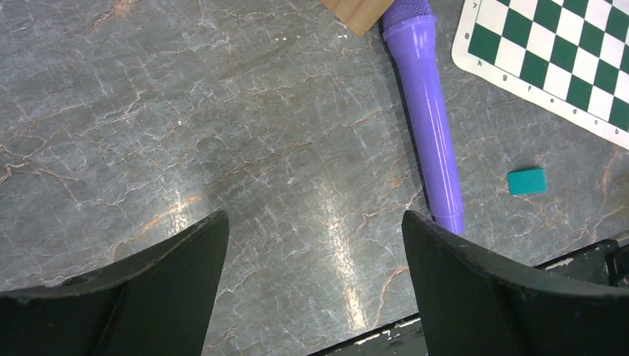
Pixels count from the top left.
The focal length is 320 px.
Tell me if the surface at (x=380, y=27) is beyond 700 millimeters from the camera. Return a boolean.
false
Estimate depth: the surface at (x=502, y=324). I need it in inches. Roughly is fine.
about 3 inches
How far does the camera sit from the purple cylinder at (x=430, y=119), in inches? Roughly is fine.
about 12 inches
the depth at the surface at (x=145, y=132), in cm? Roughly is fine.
about 26 centimeters
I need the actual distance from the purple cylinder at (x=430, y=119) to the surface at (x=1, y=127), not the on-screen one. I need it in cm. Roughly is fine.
about 35 centimeters
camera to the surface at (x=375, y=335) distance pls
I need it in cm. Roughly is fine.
about 31 centimeters
